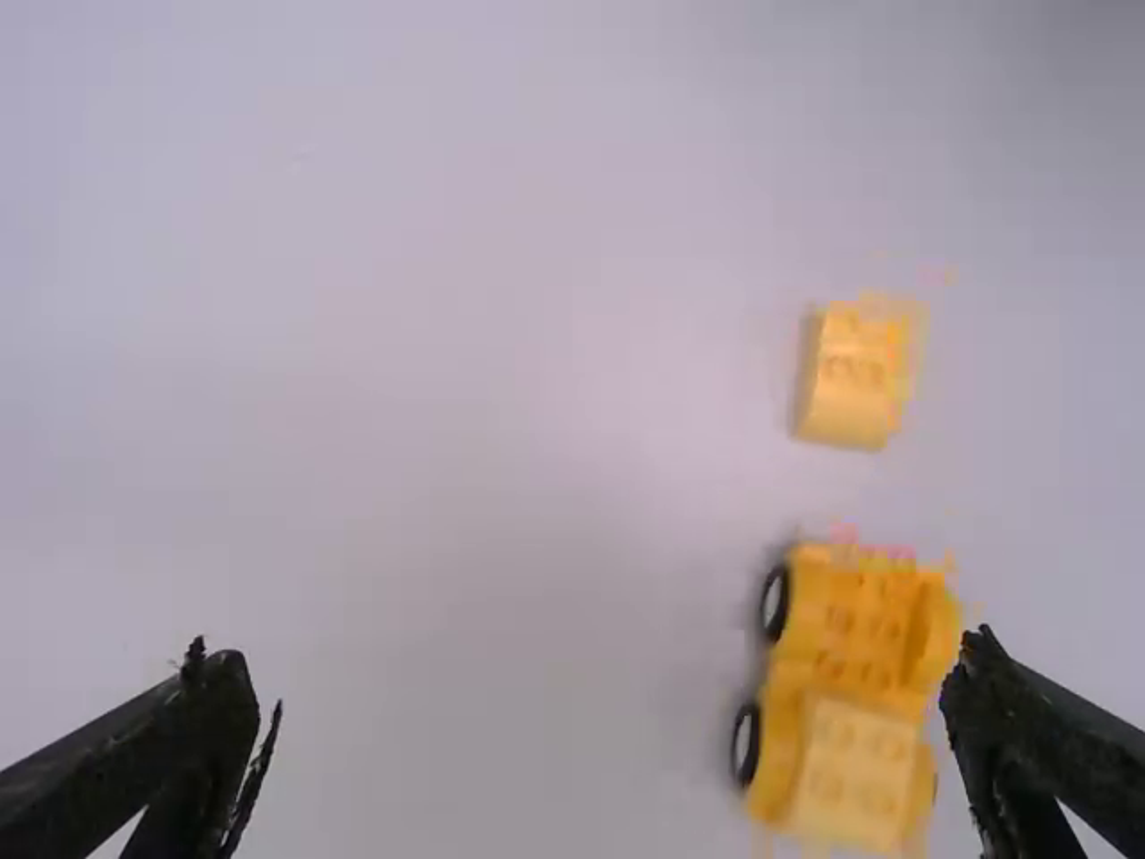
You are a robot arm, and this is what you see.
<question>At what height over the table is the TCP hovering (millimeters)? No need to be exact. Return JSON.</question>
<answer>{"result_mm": 160}</answer>
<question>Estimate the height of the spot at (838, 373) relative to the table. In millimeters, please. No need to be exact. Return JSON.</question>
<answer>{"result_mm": 21}</answer>
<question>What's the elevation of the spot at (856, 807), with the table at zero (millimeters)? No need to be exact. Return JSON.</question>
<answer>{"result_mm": 39}</answer>
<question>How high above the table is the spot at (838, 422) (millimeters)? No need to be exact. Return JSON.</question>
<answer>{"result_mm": 19}</answer>
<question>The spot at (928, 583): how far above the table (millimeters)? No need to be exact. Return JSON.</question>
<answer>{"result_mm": 23}</answer>
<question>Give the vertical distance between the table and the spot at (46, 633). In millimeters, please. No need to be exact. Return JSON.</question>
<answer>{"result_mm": 0}</answer>
